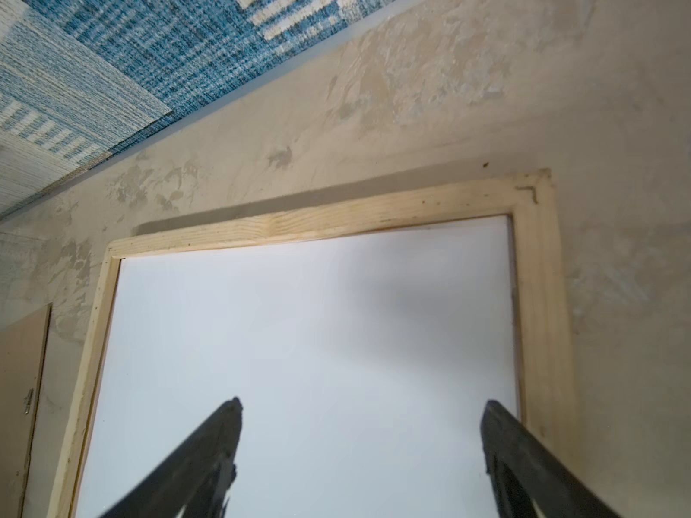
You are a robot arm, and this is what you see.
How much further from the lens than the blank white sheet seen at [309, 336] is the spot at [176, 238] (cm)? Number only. 5.6
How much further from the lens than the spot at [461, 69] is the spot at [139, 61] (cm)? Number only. 11.6
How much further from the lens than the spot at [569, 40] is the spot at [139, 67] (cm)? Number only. 14.5
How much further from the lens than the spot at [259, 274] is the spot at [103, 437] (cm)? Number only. 4.5
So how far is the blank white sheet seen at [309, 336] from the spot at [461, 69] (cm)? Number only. 16.4
